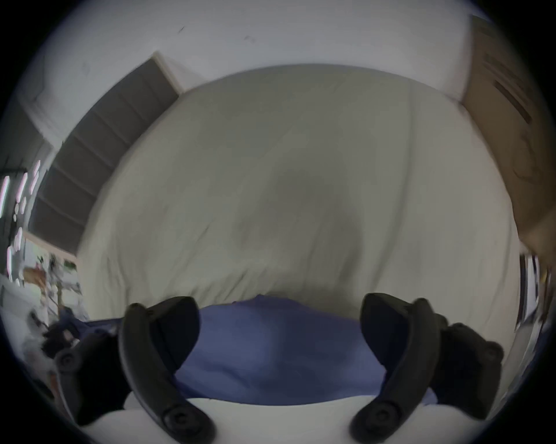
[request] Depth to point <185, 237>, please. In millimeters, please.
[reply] 219 millimeters
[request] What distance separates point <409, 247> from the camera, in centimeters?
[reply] 14.9 centimeters
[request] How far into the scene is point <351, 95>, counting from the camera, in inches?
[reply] 11.2 inches
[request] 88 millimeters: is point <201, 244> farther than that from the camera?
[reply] yes
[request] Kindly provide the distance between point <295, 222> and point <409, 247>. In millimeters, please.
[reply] 140 millimeters
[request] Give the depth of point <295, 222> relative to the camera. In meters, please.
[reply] 0.192 meters
